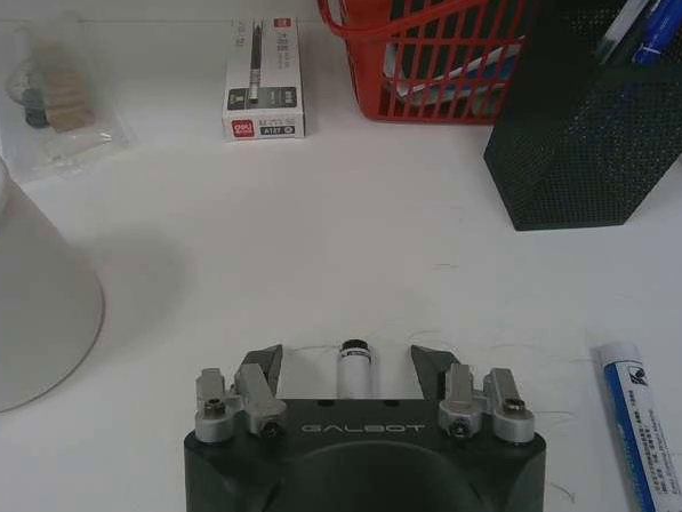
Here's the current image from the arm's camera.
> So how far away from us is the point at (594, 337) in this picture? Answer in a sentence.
In camera coordinates, the point at (594, 337) has a depth of 9.4in.
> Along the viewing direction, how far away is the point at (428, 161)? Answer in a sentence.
The depth of the point at (428, 161) is 12.5in.
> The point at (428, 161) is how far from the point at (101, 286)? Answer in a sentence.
In the real scene, the point at (101, 286) and the point at (428, 161) are separated by 8.9in, point to point.
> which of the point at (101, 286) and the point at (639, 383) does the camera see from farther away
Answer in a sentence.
When the point at (101, 286) and the point at (639, 383) are compared by camera distance, the farther is the point at (101, 286).
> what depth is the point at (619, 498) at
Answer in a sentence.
From the viewpoint of this photo, the point at (619, 498) is 7.6in away.
